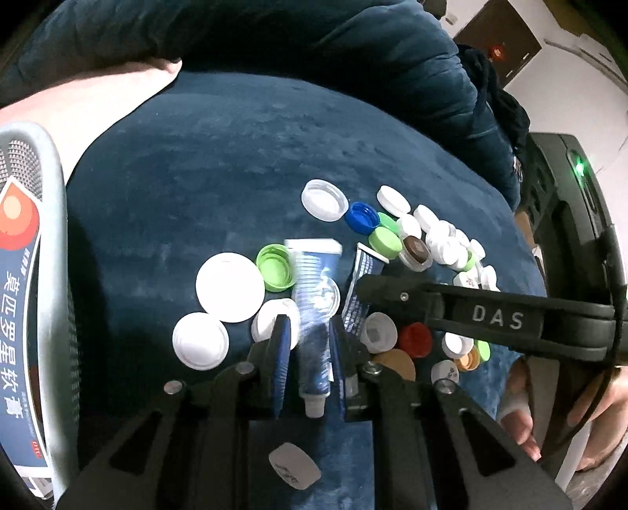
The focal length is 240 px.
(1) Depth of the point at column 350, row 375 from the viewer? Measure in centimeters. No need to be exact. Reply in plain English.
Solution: In this image, the depth of the point at column 350, row 375 is roughly 8 centimeters.
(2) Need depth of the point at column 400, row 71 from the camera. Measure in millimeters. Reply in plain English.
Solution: The range from the camera to the point at column 400, row 71 is 349 millimeters.
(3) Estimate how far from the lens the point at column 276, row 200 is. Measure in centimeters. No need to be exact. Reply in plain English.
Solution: The estimated depth of the point at column 276, row 200 from the camera is 20 centimeters.
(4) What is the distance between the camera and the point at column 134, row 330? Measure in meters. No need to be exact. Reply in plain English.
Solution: In this image, the depth of the point at column 134, row 330 is roughly 0.11 meters.
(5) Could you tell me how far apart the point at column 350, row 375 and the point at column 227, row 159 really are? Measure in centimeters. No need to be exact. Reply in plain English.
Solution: The distance from the point at column 350, row 375 to the point at column 227, row 159 is 21 centimeters.
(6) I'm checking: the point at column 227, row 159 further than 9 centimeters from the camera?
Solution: Yes.
